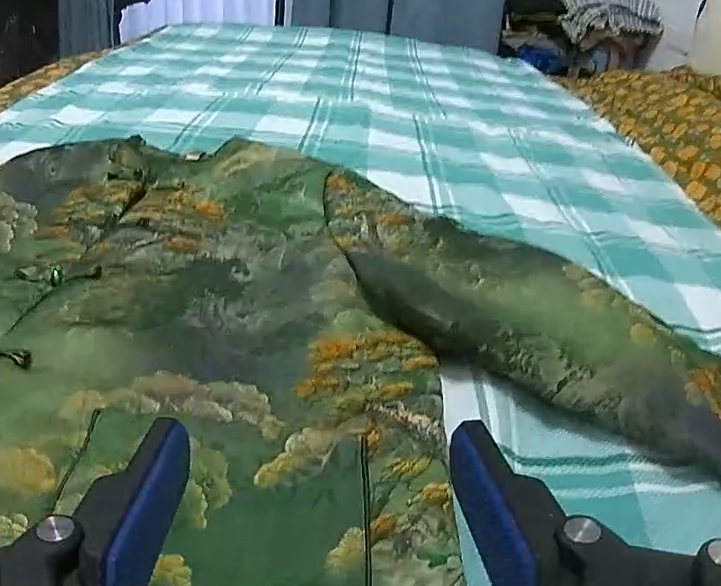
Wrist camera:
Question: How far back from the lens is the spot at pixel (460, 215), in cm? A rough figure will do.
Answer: Approximately 57 centimetres

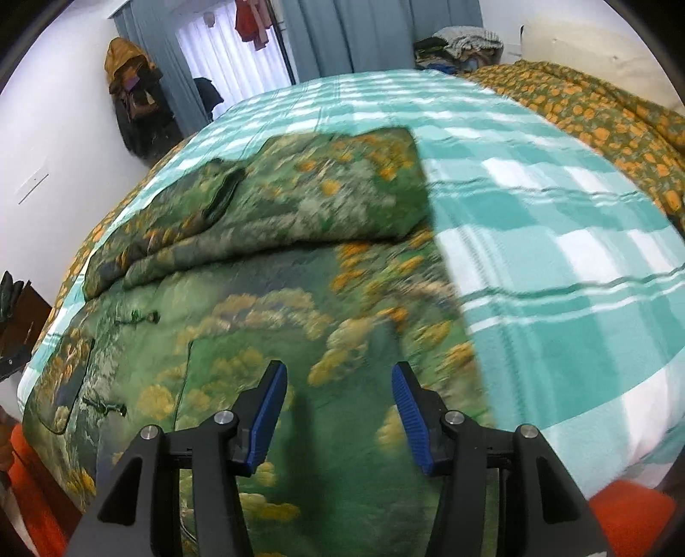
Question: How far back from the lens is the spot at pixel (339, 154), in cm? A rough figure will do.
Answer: Approximately 26 centimetres

